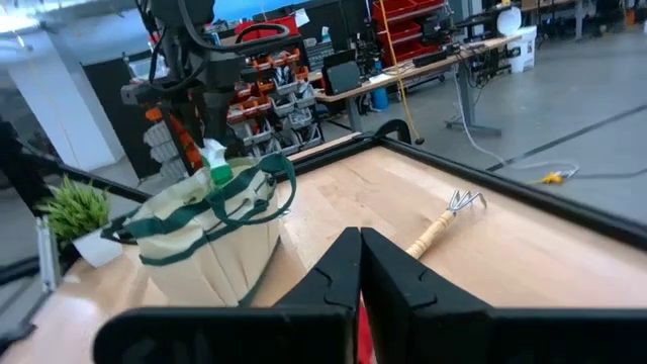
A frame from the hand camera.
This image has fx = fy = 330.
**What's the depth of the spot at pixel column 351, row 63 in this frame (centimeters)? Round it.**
230 cm

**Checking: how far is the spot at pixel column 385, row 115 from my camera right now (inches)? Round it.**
177 in

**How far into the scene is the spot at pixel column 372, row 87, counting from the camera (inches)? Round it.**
93 in

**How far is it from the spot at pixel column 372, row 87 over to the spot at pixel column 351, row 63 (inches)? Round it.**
9 in

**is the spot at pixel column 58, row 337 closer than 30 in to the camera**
yes

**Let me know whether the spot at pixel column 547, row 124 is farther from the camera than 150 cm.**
yes

